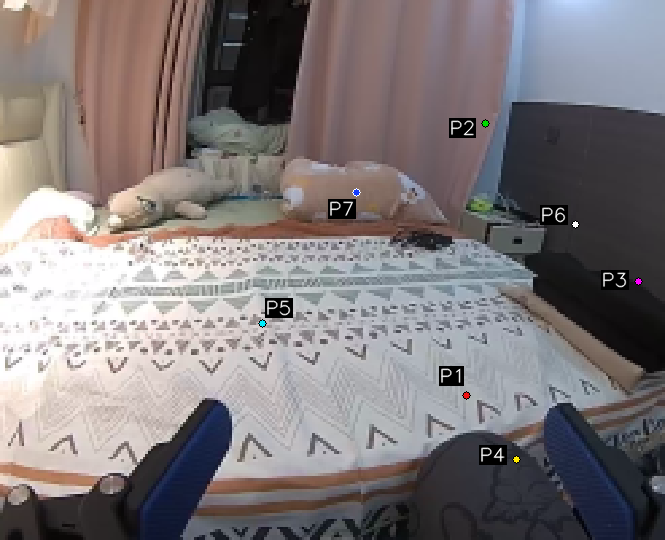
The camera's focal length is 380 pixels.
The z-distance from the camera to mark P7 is 1.4 metres.
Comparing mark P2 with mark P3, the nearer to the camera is mark P3.
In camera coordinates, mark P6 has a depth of 1.6 metres.
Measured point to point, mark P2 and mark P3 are 1.2 metres apart.
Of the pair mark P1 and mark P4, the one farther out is mark P1.
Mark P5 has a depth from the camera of 0.7 metres.
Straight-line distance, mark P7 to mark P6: 1.2 metres.
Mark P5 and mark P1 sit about 0.4 metres from each other.
